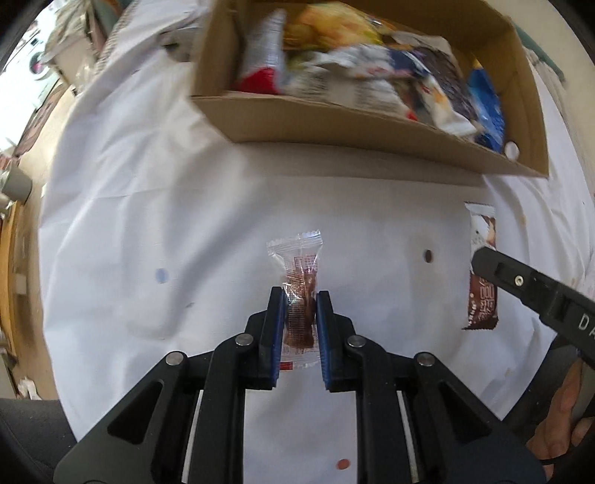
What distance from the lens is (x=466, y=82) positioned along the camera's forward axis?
13.6 centimetres

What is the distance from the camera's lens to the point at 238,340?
3.02 inches

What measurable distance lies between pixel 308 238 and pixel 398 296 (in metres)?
0.080

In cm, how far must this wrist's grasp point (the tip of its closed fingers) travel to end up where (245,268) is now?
3.9

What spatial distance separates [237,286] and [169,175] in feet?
0.323

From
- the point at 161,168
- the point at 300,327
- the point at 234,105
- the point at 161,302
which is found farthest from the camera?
the point at 161,168

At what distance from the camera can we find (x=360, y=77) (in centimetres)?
10.2

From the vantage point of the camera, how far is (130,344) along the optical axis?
119 mm

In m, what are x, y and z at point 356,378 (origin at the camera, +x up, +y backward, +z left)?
(-0.046, -0.064, -0.019)

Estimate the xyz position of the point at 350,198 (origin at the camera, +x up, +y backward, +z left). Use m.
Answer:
(0.029, -0.161, -0.037)

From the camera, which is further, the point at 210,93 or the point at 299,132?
the point at 299,132

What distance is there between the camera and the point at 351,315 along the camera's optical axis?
0.465ft

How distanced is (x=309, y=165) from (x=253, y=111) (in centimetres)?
7.2

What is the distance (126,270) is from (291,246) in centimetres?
12.3

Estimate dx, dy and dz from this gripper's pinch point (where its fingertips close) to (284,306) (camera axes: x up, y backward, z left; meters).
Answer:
(0.002, 0.023, 0.007)

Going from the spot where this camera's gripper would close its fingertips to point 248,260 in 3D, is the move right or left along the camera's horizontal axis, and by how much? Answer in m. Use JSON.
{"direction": "left", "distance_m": 0.032}

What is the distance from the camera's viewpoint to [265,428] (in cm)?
11.1

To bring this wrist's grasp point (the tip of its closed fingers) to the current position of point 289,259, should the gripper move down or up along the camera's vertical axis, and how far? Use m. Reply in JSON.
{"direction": "up", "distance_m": 0.024}

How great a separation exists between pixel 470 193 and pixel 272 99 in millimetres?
204

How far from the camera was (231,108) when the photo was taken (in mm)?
93

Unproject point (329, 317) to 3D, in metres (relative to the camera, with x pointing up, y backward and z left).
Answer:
(-0.033, -0.092, -0.013)

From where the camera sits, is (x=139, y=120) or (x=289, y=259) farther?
(x=139, y=120)

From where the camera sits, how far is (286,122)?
0.115 meters

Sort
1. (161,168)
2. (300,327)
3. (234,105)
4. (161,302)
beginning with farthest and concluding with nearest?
(161,168)
(161,302)
(300,327)
(234,105)

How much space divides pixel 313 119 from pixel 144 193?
0.437 feet

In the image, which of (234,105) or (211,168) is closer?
(234,105)

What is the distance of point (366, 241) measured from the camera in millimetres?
155
